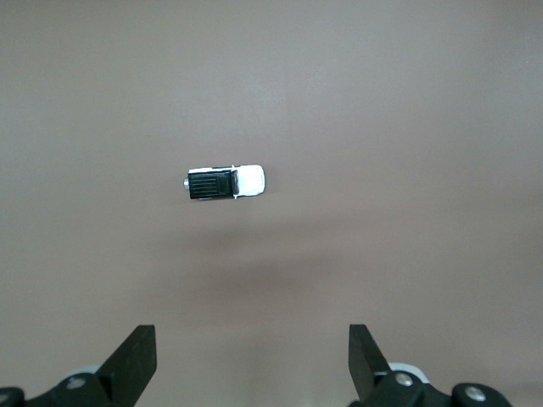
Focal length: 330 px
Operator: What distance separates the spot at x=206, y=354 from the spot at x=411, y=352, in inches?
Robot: ~15.9 in
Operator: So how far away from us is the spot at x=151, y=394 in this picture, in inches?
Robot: 25.6 in, roughly.
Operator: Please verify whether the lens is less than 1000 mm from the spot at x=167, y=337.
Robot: Yes
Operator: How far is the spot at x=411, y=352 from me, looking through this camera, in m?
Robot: I'd say 0.646 m.
